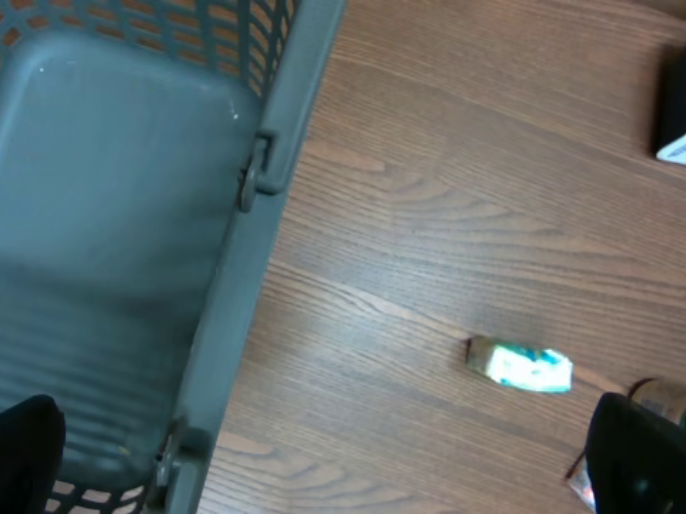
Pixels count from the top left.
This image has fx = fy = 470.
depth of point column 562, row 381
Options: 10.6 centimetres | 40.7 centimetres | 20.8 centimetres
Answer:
40.7 centimetres
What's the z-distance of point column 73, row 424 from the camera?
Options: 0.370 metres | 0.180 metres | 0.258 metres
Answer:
0.370 metres
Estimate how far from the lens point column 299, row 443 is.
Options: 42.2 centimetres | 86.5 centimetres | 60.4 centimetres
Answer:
42.2 centimetres
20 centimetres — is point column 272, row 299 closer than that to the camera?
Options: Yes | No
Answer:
No
